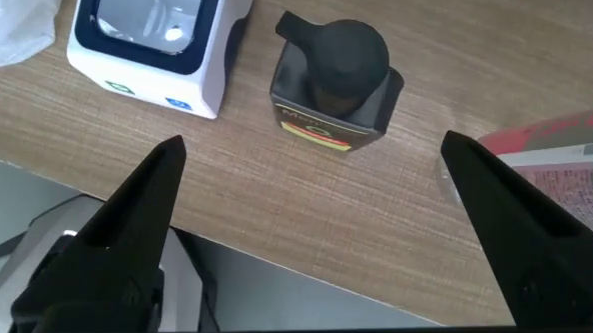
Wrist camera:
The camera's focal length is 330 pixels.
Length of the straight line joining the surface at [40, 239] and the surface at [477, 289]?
34 inches
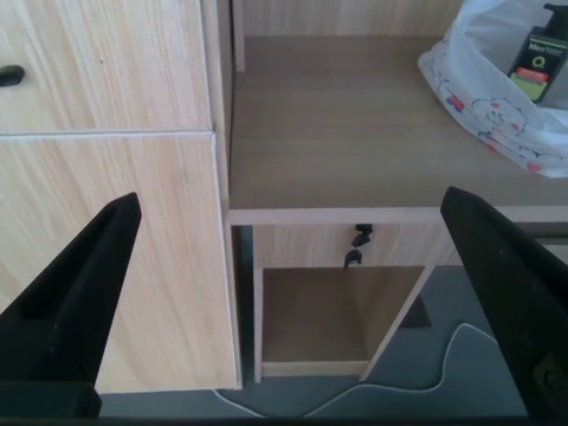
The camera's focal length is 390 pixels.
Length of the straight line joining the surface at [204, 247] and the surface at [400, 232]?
10 inches
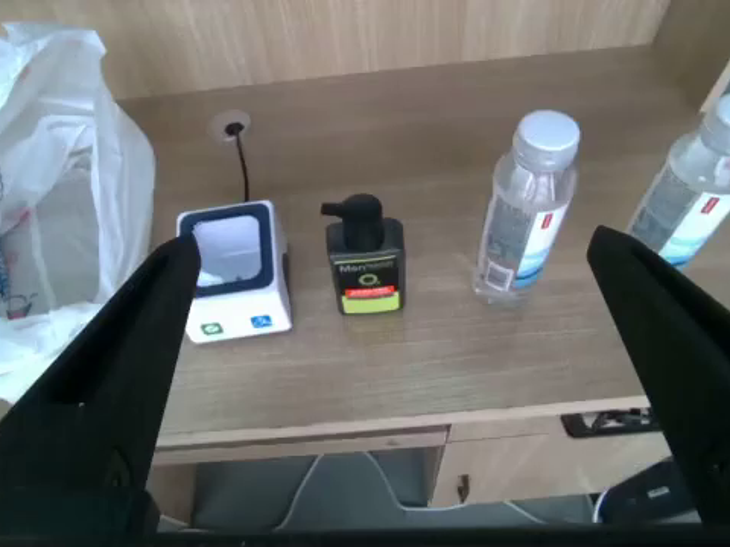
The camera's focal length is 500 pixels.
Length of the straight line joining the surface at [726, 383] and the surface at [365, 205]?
12 inches
